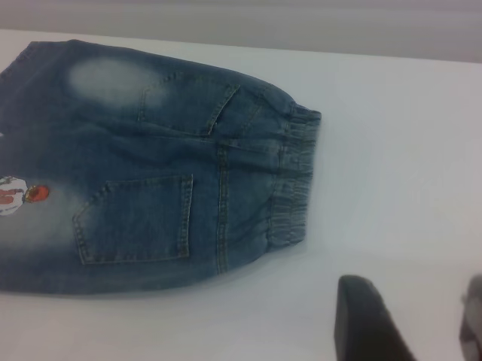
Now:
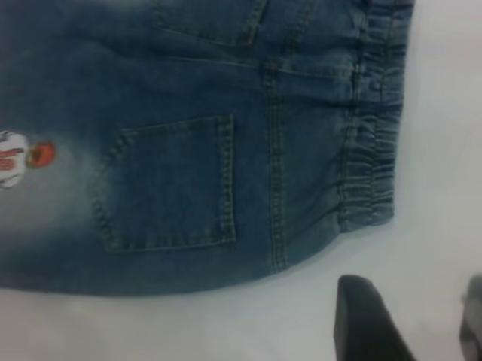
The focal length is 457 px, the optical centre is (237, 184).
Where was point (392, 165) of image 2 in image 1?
[305, 207]
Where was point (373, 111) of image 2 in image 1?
[293, 177]
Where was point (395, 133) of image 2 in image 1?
[307, 189]
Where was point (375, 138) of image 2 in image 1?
[294, 191]
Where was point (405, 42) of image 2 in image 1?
[315, 139]
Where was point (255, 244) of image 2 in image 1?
[203, 258]
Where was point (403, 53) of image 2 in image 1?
[313, 145]
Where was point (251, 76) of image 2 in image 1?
[208, 151]
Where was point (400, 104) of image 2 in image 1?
[311, 172]
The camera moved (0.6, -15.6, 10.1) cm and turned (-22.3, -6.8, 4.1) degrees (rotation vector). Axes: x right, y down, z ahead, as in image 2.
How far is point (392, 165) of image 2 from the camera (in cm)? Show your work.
In image 1: (305, 207)
Lens distortion: small
With the camera's turn undone = (305, 207) rotated by (22.3, 6.8, -4.1) degrees = (363, 13)
Disparity in y = 13 − 165 = -152 px
Pixels from centre = 13 − 184 = -171 px
Depth = (focal length × move down − pixels from centre × move ahead) / disparity = (457 × (-15.6) − (-171) × 10.1) / (-152) = (-7129.2 − (-1727.1)) / (-152) = -5402.1 / (-152) = 35.5 cm
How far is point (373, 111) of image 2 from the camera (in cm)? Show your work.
In image 1: (293, 177)
Lens distortion: small
With the camera's turn undone = (293, 177) rotated by (22.3, 6.8, -4.1) degrees = (350, -21)
Disparity in y = -21 − 111 = -132 px
Pixels from centre = -21 − 184 = -205 px
Depth = (focal length × move down − pixels from centre × move ahead) / disparity = (457 × (-15.6) − (-205) × 10.1) / (-132) = (-7129.2 − (-2070.5)) / (-132) = -5058.7 / (-132) = 38.3 cm
